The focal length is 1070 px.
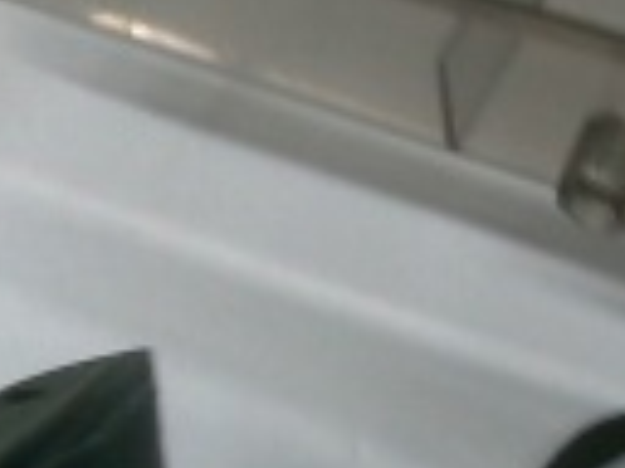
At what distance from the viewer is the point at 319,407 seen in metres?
0.157

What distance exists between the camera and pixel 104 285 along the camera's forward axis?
17.5 cm

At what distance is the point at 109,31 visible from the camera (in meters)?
0.161

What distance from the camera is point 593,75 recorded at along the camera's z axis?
0.112 metres

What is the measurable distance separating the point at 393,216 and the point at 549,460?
1.94 inches

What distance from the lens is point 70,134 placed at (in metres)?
0.195

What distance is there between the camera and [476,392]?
0.504ft

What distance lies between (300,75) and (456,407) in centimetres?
5.1

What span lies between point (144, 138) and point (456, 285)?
0.061 metres

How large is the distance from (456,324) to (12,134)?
0.277 ft

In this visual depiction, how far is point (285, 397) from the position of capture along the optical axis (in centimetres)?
15.9

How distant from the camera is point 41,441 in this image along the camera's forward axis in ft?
0.256

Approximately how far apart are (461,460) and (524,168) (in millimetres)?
43

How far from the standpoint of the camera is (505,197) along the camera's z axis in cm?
17.4

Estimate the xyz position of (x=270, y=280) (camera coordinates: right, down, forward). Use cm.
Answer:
(-0.6, 0.7, 17.1)

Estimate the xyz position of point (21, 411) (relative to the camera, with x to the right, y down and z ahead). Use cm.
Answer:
(-2.0, 1.3, 8.2)

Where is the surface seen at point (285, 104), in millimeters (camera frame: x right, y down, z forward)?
(-3, -22, 192)
